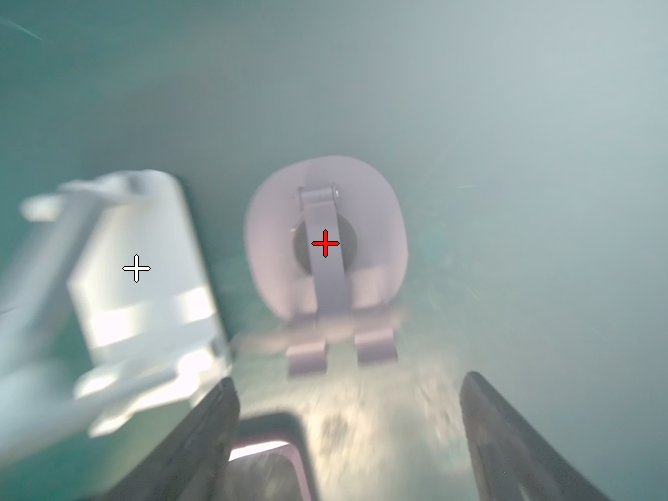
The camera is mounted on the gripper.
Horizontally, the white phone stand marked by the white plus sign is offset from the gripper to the left.
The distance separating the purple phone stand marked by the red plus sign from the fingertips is 6.3 cm.
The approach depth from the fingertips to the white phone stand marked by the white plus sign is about 6.2 cm.
